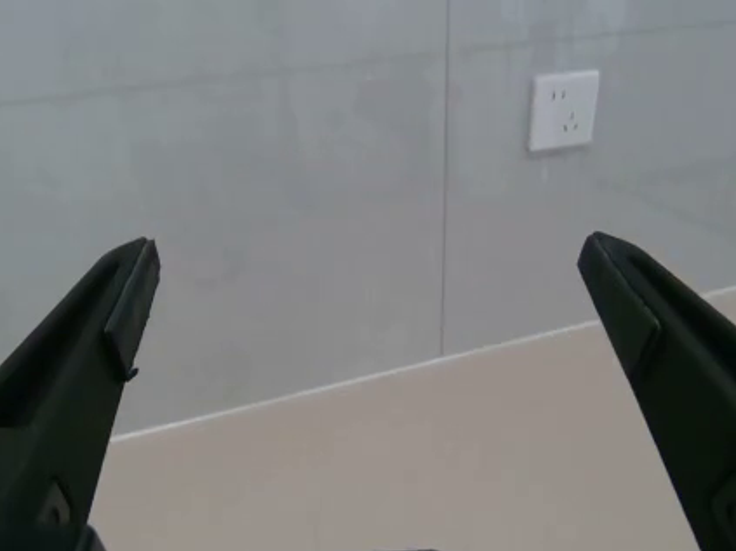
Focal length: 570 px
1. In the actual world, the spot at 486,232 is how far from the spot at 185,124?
Around 36.1cm, point to point.
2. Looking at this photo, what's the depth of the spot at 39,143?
That's 48.0cm.
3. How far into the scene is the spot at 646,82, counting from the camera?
That's 67.6cm.
